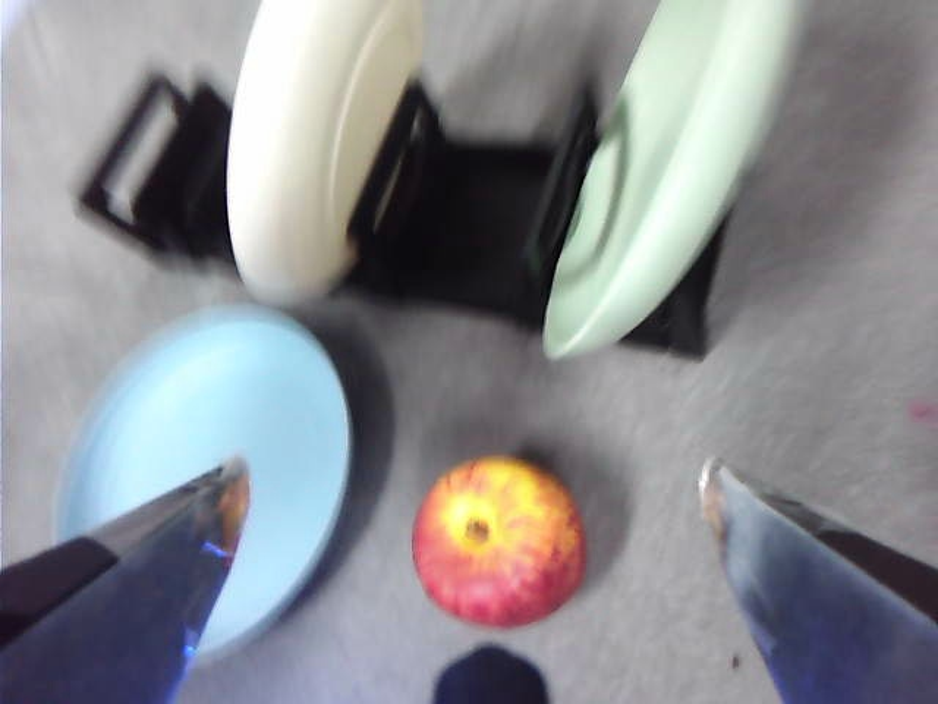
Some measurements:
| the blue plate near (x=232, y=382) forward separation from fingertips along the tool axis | 272 millimeters |
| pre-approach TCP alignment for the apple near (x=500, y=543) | 8 millimeters to the right, then 95 millimeters down |
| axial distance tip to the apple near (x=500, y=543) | 102 millimeters |
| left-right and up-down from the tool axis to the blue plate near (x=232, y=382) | 158 millimeters to the left, then 100 millimeters down |
